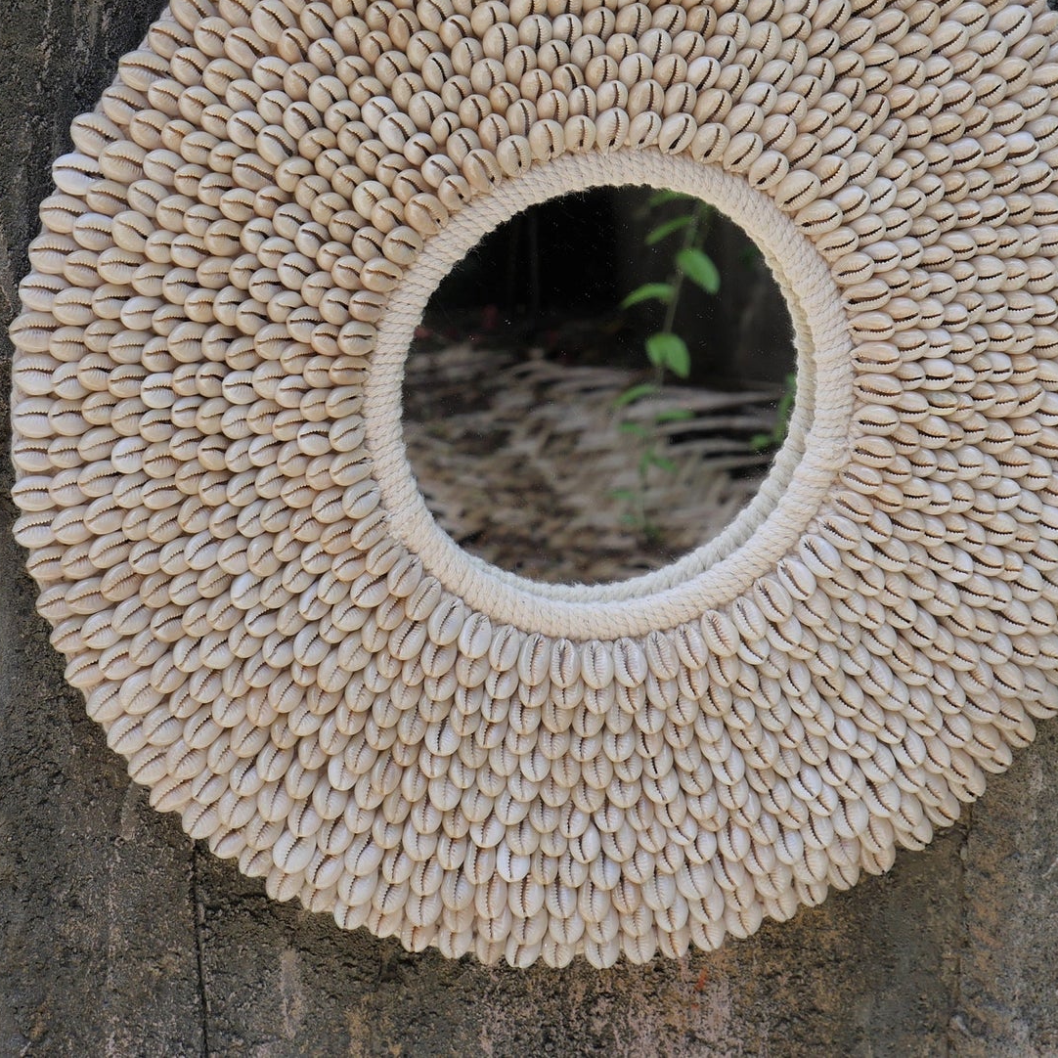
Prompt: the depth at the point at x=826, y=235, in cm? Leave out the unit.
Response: 46.9

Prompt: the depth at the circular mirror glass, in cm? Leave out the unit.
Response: 78.3

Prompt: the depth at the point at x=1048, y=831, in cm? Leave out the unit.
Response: 51.4

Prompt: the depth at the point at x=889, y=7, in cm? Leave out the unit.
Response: 46.6

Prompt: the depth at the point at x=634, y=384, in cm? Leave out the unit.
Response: 78.9

